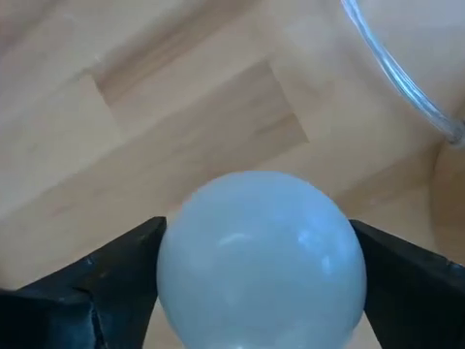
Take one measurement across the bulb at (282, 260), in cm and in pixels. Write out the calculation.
Physical span: about 5.3 cm
Opposite edges: (158, 260), (362, 260)
Apparent span = 362 - 158 = 204 px
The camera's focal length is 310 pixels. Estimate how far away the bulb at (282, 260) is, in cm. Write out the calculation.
Depth = focal length * physical span / apparent span = 310 * 5.3 / 204 = 8.1 cm
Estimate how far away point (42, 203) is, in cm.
18.1
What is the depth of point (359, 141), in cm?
15.3
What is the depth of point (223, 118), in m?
0.161
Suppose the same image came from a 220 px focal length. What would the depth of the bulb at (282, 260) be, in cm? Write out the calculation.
Depth = focal length * physical span / apparent span = 220 * 5.3 / 204 = 5.7 cm
